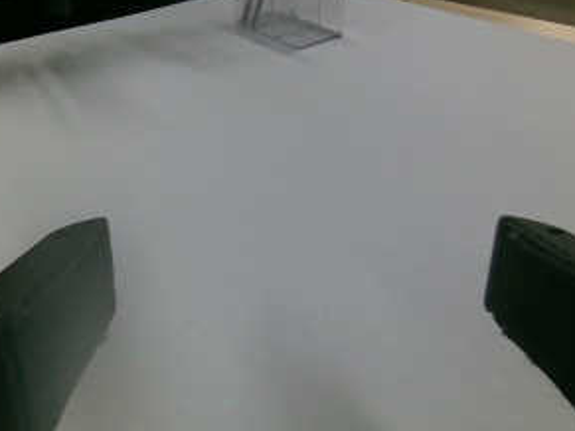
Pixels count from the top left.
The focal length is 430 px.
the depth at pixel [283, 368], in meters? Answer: 0.163 meters.
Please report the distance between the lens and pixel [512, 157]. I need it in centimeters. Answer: 25.6 centimeters.
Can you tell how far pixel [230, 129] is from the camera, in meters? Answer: 0.305 meters.
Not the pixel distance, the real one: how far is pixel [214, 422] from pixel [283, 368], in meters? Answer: 0.031 meters.
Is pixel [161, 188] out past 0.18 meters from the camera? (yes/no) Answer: Yes.
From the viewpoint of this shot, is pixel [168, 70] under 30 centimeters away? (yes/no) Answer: No.
